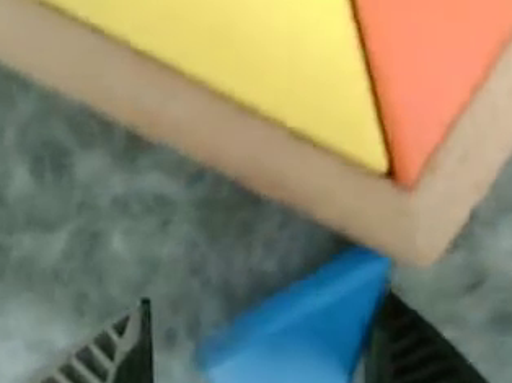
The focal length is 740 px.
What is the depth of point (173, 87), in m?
0.096
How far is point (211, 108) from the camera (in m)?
0.098
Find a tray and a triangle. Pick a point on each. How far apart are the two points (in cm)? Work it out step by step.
Tray: pixel (106, 103), depth ≈ 9.6 cm
Triangle: pixel (292, 369), depth ≈ 11.3 cm
Offset in the image plane ≈ 4.6 cm
Depth offset = 11.3 - 9.6 = 1.7 cm
Total distance = sqrt(offset in the image plane^2 + depth offset^2) = sqrt(4.6^2 + 1.7^2) = 4.9 cm
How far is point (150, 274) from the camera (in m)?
0.118
